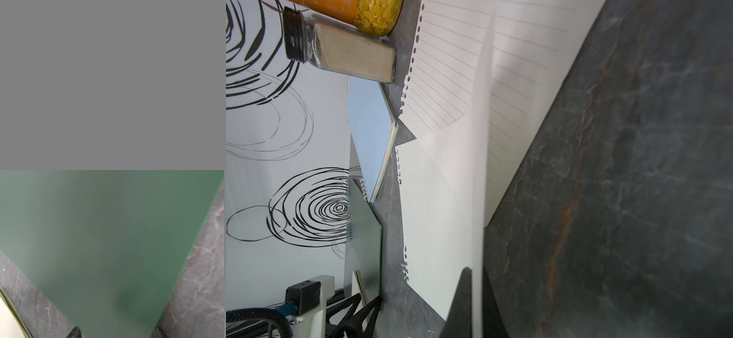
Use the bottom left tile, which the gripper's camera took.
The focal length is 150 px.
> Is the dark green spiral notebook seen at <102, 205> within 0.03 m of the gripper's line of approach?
no
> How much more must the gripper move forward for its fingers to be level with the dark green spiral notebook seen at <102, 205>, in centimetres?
The dark green spiral notebook seen at <102, 205>: 4.7 cm.
